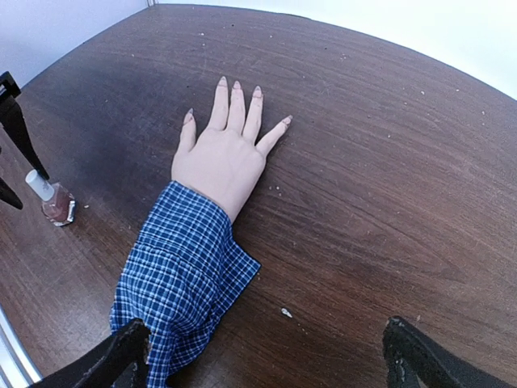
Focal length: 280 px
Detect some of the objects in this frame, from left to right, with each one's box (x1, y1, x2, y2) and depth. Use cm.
blue plaid cloth: [110, 182, 260, 388]; 15.7 cm
mannequin hand: [171, 77, 292, 223]; 23.0 cm

